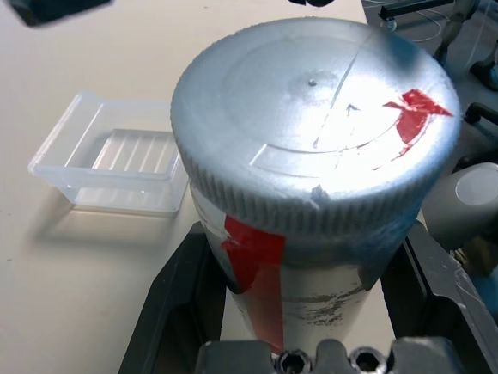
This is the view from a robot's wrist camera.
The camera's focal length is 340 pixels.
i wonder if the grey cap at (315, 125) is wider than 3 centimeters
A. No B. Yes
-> B. Yes
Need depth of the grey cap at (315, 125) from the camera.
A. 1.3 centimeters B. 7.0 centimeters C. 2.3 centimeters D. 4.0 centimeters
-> B. 7.0 centimeters
